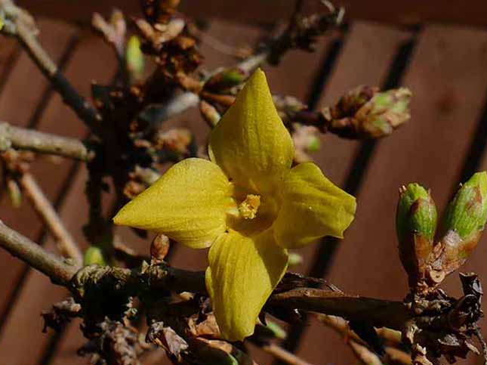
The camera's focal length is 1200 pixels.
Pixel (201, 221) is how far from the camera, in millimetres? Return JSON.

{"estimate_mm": 132}

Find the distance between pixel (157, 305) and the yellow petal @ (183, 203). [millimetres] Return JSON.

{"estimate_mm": 14}

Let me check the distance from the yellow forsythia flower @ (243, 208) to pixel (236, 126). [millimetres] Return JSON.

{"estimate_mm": 10}

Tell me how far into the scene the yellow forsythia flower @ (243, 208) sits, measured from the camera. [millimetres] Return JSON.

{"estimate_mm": 134}

